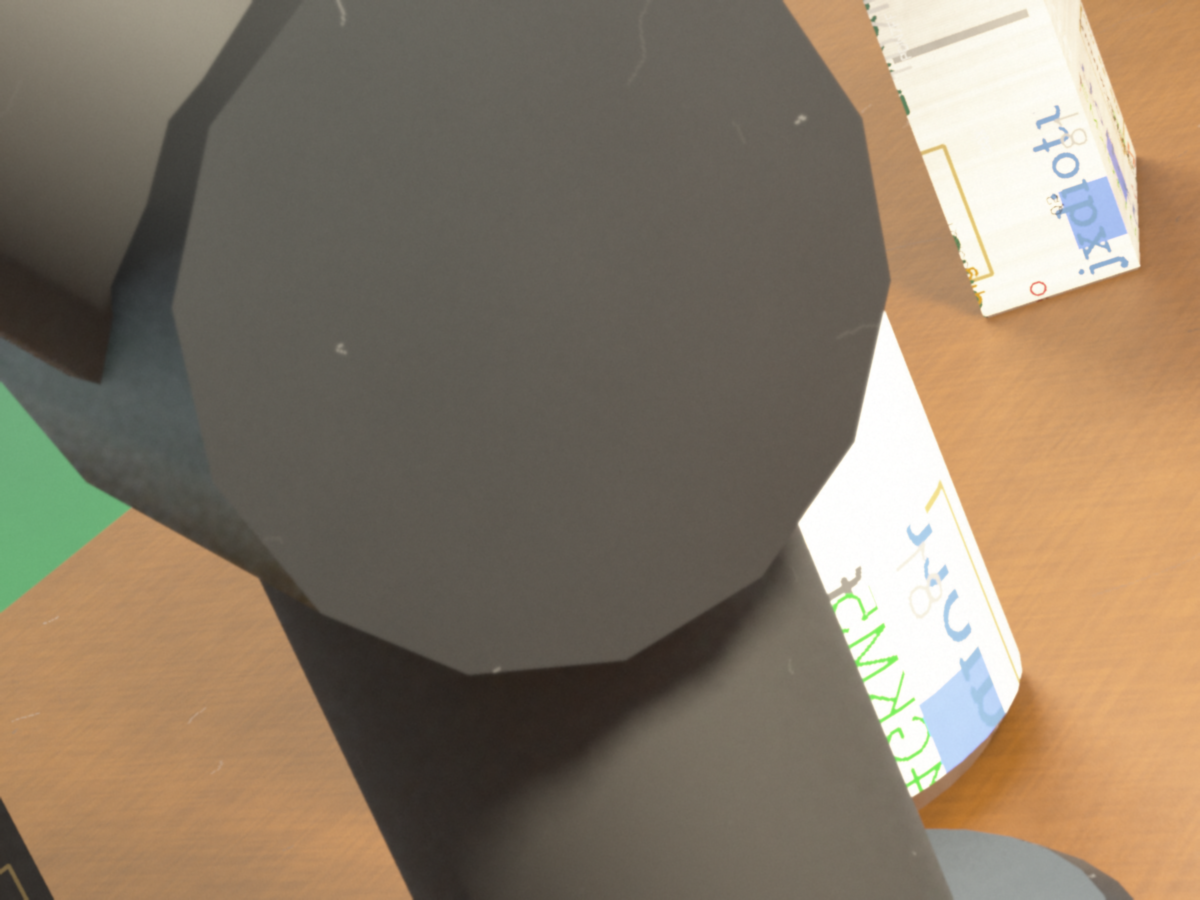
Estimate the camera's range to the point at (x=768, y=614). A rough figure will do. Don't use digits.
three hundred fifty-nine millimetres
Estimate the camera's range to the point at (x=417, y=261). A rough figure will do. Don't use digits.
three hundred sixteen millimetres
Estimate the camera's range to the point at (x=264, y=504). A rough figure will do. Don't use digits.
three hundred twelve millimetres
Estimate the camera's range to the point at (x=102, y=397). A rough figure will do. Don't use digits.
three hundred forty-one millimetres
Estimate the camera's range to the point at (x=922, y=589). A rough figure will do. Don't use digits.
five hundred five millimetres
